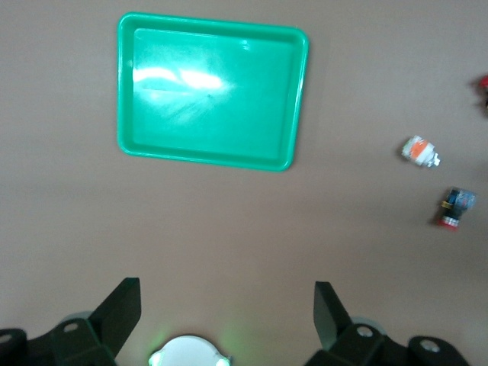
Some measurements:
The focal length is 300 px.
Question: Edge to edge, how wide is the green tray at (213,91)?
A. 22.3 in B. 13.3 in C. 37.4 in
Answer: B

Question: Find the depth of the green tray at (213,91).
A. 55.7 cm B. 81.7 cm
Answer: A

